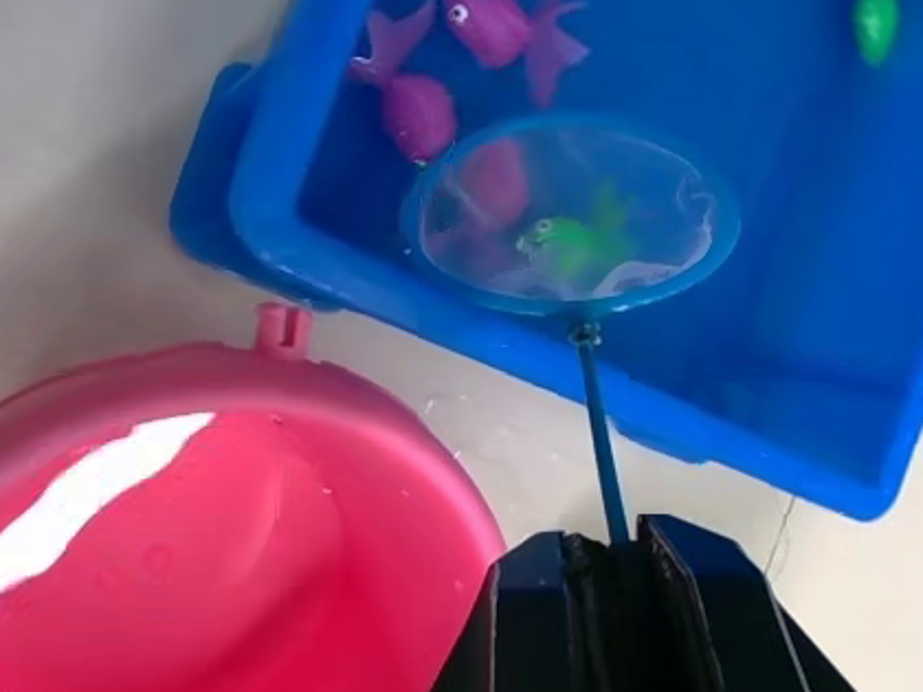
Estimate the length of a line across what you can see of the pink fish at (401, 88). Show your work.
Physical span ≈ 3.5 cm
Edge pixels: (388, 17), (416, 162)
Apparent span = √((416 - 388)² + (162 - 17)²) = 148 px
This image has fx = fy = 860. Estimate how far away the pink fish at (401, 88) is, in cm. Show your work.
Distance = focal length · physical span / apparent span = 860 · 3.5 / 148 = 20.3 cm
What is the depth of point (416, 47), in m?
0.213
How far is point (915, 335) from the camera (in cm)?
23.6
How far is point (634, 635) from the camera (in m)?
0.073
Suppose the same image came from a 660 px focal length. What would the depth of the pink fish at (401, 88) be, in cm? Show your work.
Distance = focal length · physical span / apparent span = 660 · 3.5 / 148 = 15.6 cm
